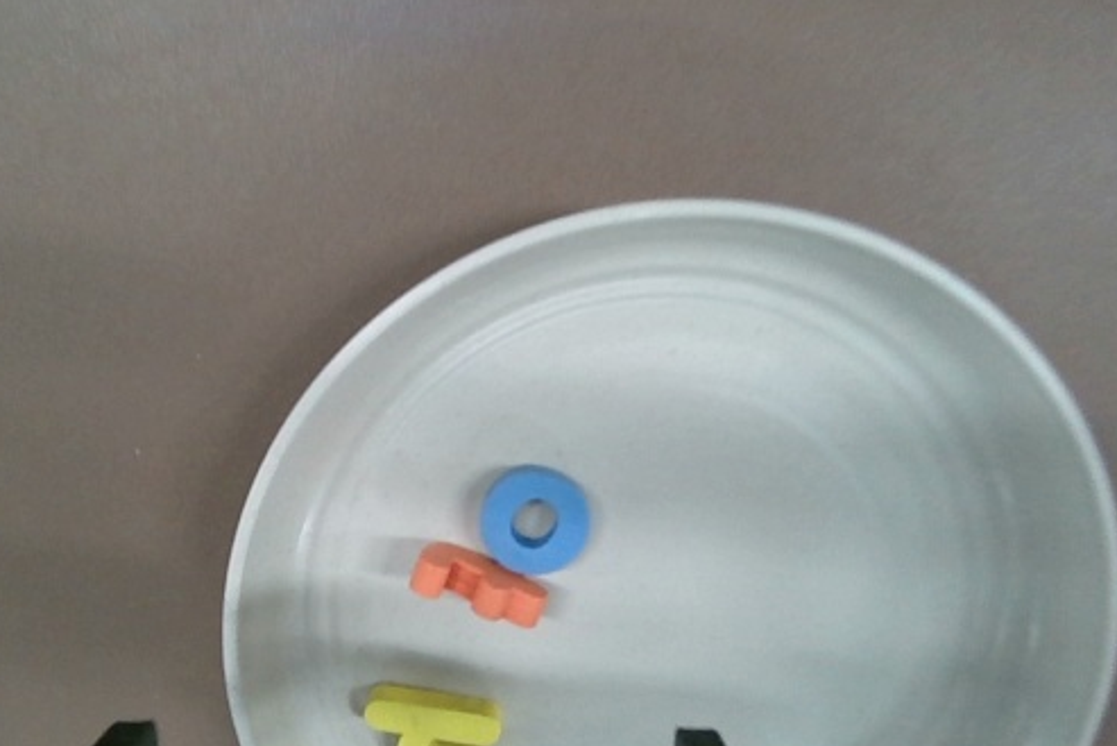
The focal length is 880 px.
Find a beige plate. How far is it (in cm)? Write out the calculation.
Pixel: (839, 472)
Opposite edges: (226, 665), (1111, 495)
Size in pixels = √((1111 - 226)² + (665 - 495)²) = 901 px
True size ≈ 19.4 cm
Depth = focal length × true size / size in pixels = 880 × 19.4 / 901 = 18.9 cm
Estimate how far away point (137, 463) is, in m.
0.21
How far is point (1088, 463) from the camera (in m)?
0.18
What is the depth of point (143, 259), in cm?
20.0
